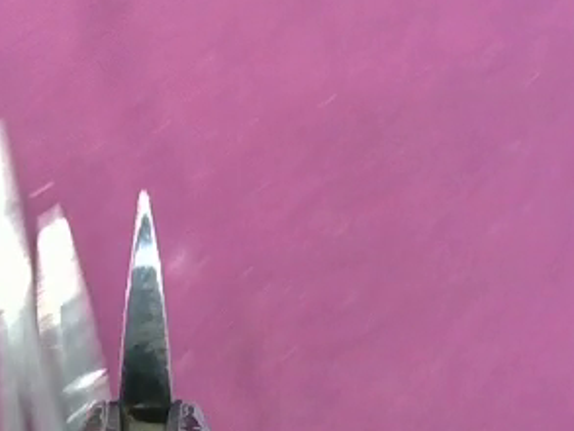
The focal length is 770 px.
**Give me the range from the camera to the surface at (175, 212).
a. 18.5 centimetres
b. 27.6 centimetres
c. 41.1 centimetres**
a. 18.5 centimetres

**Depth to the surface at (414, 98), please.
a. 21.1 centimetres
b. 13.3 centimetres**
a. 21.1 centimetres

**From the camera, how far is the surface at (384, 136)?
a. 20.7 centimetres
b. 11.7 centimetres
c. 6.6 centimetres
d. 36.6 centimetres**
a. 20.7 centimetres

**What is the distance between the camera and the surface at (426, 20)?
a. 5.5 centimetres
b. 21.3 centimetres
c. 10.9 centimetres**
b. 21.3 centimetres

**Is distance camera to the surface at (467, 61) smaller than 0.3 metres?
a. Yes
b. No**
a. Yes

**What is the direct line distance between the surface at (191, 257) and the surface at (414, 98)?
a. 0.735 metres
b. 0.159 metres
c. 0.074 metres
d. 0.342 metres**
c. 0.074 metres

